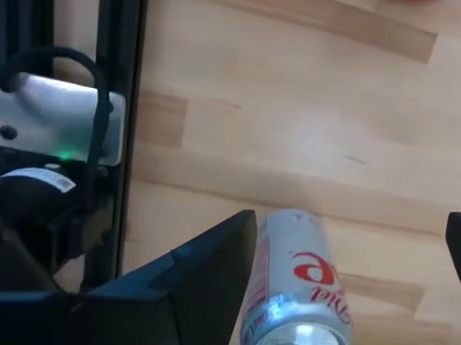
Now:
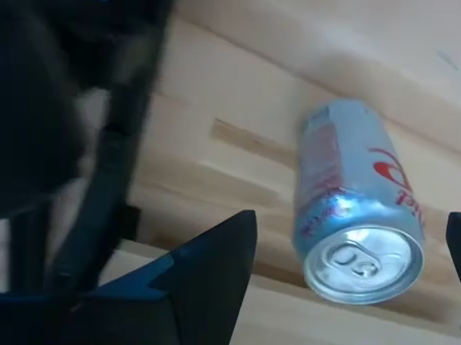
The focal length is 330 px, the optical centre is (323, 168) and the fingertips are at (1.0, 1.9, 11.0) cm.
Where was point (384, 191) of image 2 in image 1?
[301, 292]
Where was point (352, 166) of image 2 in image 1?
[276, 275]
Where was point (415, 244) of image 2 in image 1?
[336, 333]
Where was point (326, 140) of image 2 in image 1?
[263, 252]
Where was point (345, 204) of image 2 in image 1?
[269, 311]
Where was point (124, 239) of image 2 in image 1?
out of view
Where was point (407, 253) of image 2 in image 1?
[332, 341]
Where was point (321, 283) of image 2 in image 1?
out of view
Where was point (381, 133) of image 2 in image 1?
[312, 232]
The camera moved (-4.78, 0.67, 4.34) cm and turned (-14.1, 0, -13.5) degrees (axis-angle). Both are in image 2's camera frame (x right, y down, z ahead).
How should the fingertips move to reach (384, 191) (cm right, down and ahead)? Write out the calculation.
In image 1: (301, 292)
Lens distortion: small
With the camera's turn undone = (301, 292) rotated by (14.1, 0, 13.5) degrees = (285, 198)
Disparity in x = 285 - 384 = -99 px
Pixels from centre = 285 - 323 = -38 px
Depth = (focal length × move right - pixels from centre × move ahead) / disparity = (330 × (-4.78) - (-38) × 4.34) / (-99) = (-1577.4 - (-164.92)) / (-99) = -1412.48 / (-99) = 14.3 cm
Right of the camera = (x - centre x) × depth / focal length = (384 - 323) × 14.3 / 330 = 2.6 cm
Down from the camera = (y - centre y) × depth / focal length = (191 - 168) × 14.3 / 330 = 1.0 cm
From the fingertips = (right, down, depth) - fingertips = (2.6, 1.0, 14.3) - (1.0, 1.9, 11.0) = (1.6, -0.9, 3.3) cm
Between the fingers? no
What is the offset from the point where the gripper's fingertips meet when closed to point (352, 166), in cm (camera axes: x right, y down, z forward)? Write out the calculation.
In image 1: (276, 275)
Lens distortion: small
With the camera's turn undone = (276, 275) rotated by (14.1, 0, 13.5) degrees = (265, 178)
Disparity in x = 265 - 352 = -87 px
Pixels from centre = 265 - 323 = -58 px
Depth = (focal length × move right - pixels from centre × move ahead) / disparity = (330 × (-4.78) - (-58) × 4.34) / (-87) = (-1577.4 - (-251.72)) / (-87) = -1325.68 / (-87) = 15.2 cm
Right of the camera = (x - centre x) × depth / focal length = (352 - 323) × 15.2 / 330 = 1.3 cm
Down from the camera = (y - centre y) × depth / focal length = (166 - 168) × 15.2 / 330 = -0.1 cm
From the fingertips = (right, down, depth) - fingertips = (1.3, -0.1, 15.2) - (1.0, 1.9, 11.0) = (0.3, -2.0, 4.2) cm
Between the fingers? no
